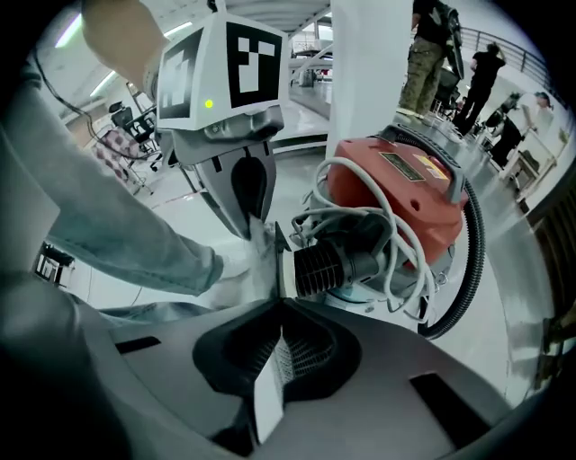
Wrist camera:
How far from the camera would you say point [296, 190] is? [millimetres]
746mm.
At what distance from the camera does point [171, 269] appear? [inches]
11.7in.
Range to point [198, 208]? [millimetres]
759mm.
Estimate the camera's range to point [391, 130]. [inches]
5.9in.
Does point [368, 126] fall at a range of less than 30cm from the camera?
Nope.
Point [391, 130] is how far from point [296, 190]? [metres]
0.609m.
